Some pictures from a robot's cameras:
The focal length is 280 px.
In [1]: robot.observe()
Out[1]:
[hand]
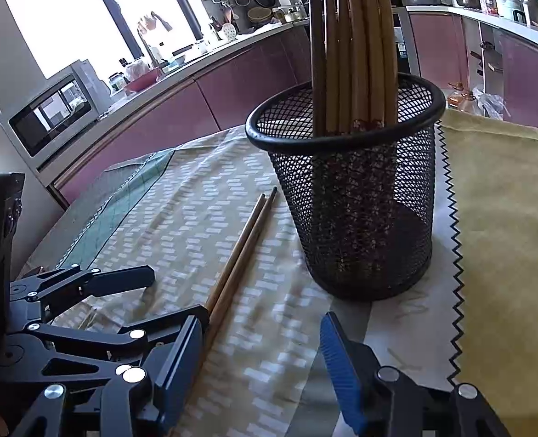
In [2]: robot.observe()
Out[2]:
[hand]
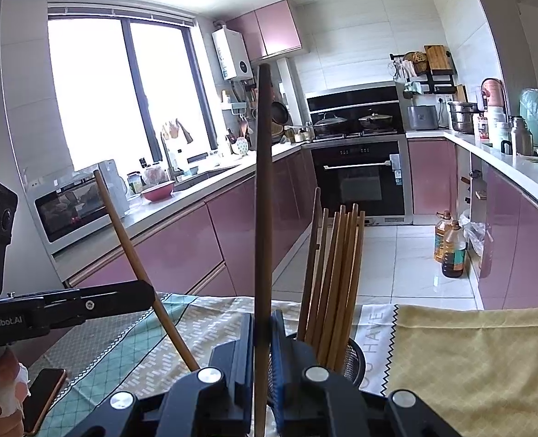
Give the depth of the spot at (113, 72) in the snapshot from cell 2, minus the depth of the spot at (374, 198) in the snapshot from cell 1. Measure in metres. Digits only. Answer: 1.424
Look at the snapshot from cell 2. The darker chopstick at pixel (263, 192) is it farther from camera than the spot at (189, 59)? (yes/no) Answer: No.
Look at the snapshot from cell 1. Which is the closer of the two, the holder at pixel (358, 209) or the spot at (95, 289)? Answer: holder at pixel (358, 209)
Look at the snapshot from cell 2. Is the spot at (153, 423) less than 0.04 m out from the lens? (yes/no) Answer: No.
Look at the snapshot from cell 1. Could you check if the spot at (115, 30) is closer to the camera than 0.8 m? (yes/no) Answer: No.
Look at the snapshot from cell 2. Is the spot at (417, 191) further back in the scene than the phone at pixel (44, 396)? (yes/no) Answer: Yes.
